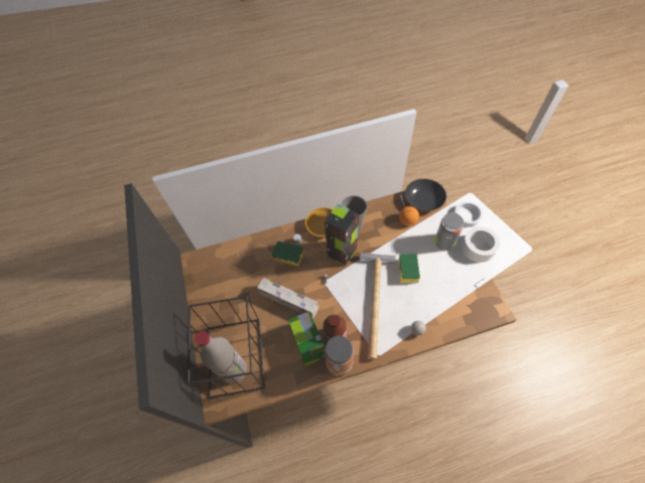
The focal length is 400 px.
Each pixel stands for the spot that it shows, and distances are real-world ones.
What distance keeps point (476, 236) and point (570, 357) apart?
87.2 cm

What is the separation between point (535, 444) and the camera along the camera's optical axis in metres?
1.57

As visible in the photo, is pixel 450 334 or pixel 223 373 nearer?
pixel 223 373

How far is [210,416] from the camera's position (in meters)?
1.08

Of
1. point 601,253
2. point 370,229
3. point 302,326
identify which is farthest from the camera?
point 601,253

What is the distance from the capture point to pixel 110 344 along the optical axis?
1.86 meters

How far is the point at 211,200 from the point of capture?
1514 mm

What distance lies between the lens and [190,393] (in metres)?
1.02

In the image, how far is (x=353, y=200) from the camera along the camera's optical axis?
1.31m

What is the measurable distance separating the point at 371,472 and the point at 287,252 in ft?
3.08

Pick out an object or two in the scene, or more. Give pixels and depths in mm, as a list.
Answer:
- box [287, 297]: 1195 mm
- jar [339, 355]: 1008 mm

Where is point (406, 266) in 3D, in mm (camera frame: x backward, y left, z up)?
(-1241, -260, -76)

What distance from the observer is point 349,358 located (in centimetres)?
100.7

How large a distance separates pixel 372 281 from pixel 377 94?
179.6 centimetres

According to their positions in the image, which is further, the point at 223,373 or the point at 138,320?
the point at 223,373

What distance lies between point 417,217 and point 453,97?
1637mm

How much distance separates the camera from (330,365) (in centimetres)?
105.0

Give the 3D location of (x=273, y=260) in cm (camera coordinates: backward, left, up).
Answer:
(-131.5, 16.0, -6.1)
